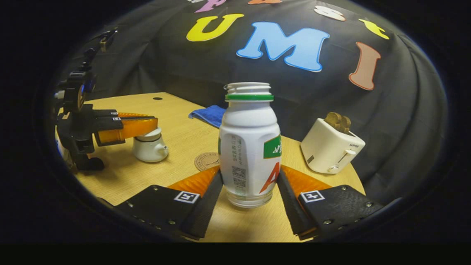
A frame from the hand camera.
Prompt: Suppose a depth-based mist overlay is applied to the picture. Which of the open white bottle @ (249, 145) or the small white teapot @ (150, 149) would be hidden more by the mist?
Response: the small white teapot

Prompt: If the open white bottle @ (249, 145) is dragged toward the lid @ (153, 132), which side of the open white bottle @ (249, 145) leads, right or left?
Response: left

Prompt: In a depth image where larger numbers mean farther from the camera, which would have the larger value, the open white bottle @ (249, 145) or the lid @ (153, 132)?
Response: the lid

